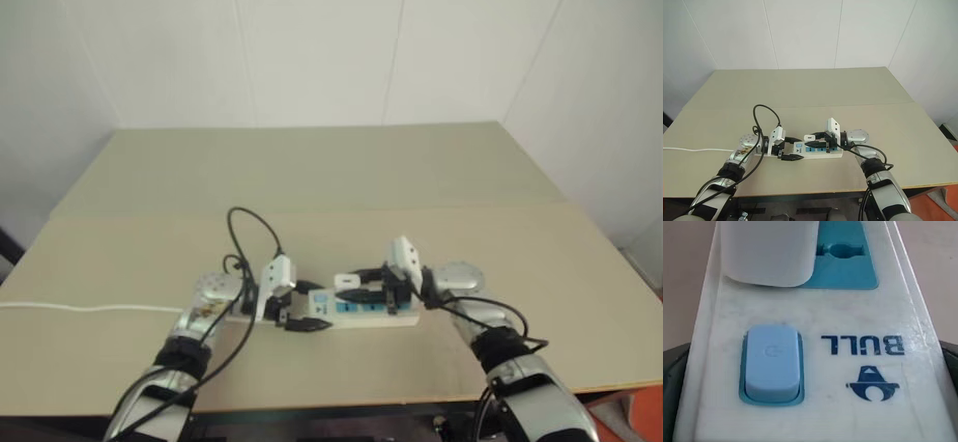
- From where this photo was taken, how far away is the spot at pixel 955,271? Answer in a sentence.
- That's 170 millimetres.
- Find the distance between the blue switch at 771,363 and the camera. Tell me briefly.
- About 83 millimetres from the camera.
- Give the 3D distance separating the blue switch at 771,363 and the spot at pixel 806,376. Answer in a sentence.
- It comes to 8 millimetres.
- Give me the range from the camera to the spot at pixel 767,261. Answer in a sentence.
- The spot at pixel 767,261 sits about 97 millimetres away.
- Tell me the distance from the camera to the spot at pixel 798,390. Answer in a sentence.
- It's about 82 millimetres away.
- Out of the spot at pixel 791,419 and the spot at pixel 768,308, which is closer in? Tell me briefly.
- The spot at pixel 791,419, I think.
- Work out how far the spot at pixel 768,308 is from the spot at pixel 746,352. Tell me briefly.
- About 17 millimetres.
